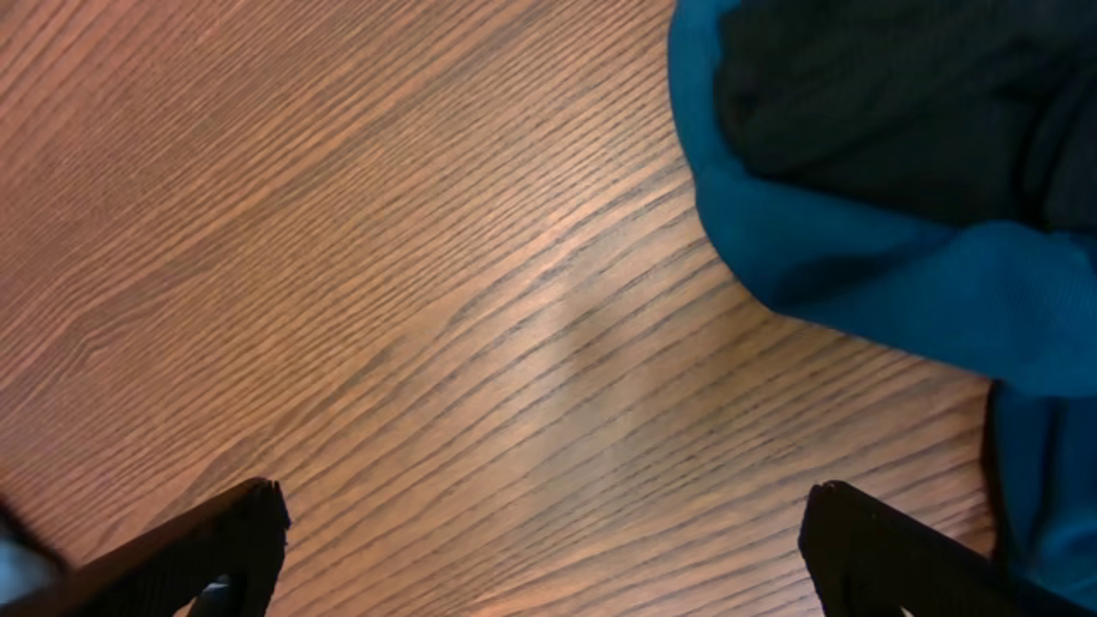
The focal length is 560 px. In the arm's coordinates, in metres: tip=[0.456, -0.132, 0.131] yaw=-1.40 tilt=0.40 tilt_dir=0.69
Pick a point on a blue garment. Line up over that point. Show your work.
Blue garment: pixel (892, 273)
Going straight down, the gripper lands at: (613, 363)
Offset right in the picture ≈ 0.087 m
Offset up in the picture ≈ 0.040 m
Picture right, in the arm's axes = (cos(yaw), sin(yaw)) = (cos(-1.40), sin(-1.40)) = (0.170, -0.985)
Picture up, in the arm's axes = (-sin(yaw), cos(yaw)) = (0.985, 0.170)
Move = offset right × picture right + offset up × picture up = 0.087 × (0.170, -0.985) + 0.040 × (0.985, 0.170) = (0.054, -0.079) m
Target = tip + move = (0.456, -0.132) + (0.054, -0.079) = (0.510, -0.211) m
Length of the move = √(0.054² + (-0.079)²) = 0.096 m
Already lined up (within 0.02 m)? 0.096 ≥ 0.02, so no
